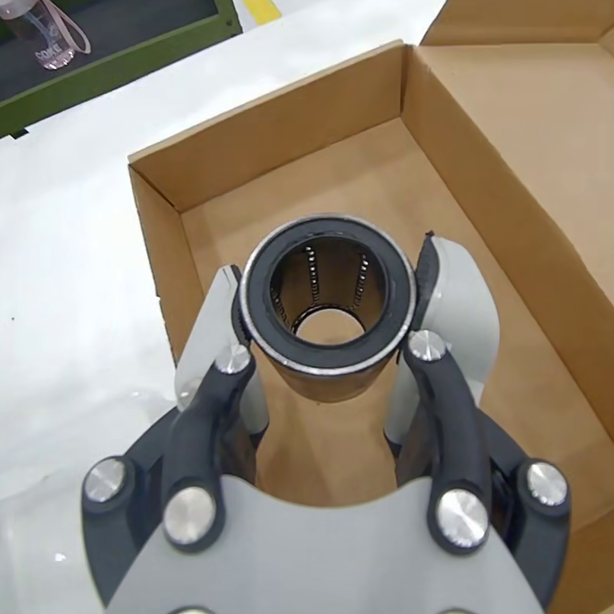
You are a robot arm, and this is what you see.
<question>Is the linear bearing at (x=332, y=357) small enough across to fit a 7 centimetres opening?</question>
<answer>Yes.</answer>
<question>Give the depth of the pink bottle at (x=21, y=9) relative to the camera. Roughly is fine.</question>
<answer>60 centimetres.</answer>
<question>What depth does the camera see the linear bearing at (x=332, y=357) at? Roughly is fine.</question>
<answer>About 10 centimetres.</answer>
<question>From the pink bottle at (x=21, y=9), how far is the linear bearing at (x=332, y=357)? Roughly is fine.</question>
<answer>Roughly 90 centimetres.</answer>
